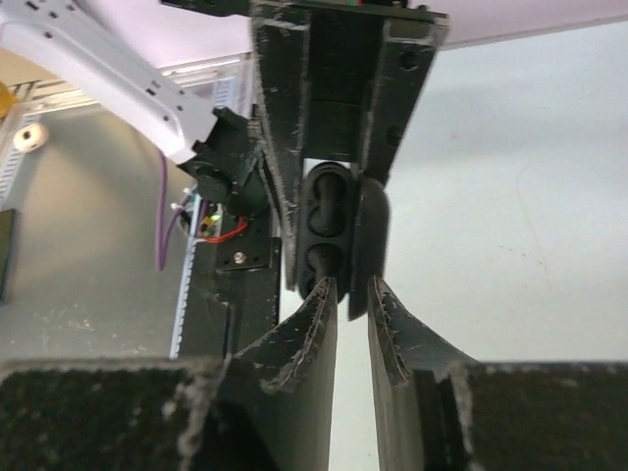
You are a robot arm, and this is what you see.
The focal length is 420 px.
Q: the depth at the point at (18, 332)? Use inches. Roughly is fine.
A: about 23 inches
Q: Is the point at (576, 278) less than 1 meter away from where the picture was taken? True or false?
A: true
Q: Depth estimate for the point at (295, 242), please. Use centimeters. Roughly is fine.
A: about 19 centimeters
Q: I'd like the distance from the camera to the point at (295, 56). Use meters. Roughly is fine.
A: about 0.16 meters
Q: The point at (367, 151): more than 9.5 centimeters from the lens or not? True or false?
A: true
